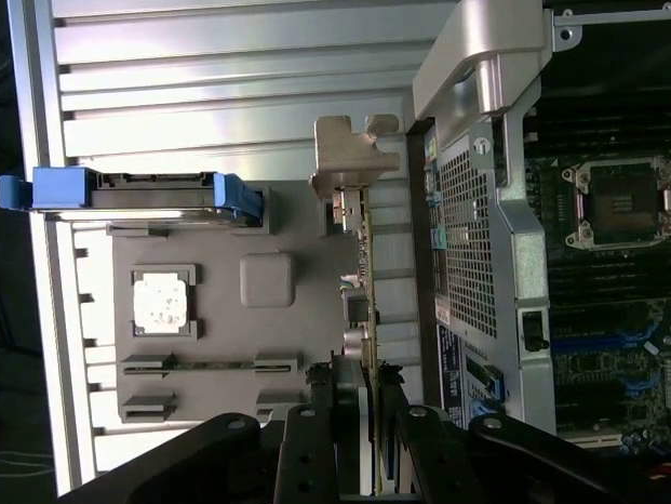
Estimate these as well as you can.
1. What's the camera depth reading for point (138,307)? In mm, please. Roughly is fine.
350 millimetres
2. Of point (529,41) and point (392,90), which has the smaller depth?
point (529,41)
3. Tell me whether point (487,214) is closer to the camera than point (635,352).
yes
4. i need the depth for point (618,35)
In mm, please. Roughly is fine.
225 millimetres
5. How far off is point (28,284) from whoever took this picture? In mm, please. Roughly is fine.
1157 millimetres
